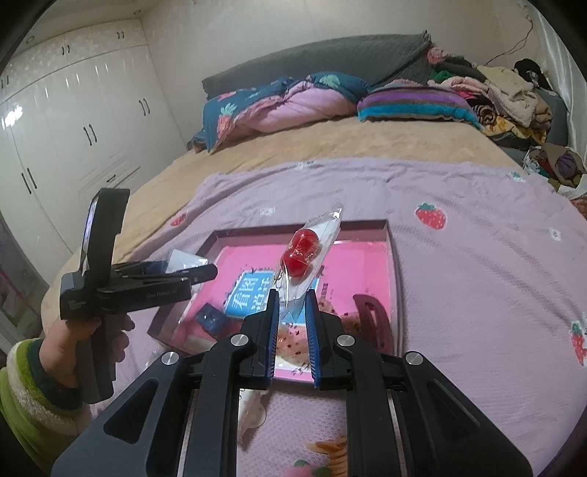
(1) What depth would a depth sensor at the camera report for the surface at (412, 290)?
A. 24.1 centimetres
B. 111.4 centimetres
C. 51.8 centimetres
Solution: A
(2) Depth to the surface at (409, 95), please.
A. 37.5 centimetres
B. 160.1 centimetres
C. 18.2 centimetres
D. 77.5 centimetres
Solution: D
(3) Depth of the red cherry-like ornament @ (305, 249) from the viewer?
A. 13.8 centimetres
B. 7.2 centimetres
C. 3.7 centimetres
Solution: A
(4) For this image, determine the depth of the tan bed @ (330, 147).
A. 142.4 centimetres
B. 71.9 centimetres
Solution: B
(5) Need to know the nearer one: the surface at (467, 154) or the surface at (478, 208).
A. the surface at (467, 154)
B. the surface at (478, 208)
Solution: B
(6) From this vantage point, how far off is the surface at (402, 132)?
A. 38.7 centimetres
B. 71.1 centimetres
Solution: B
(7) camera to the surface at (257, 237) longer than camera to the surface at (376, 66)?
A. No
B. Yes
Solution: A
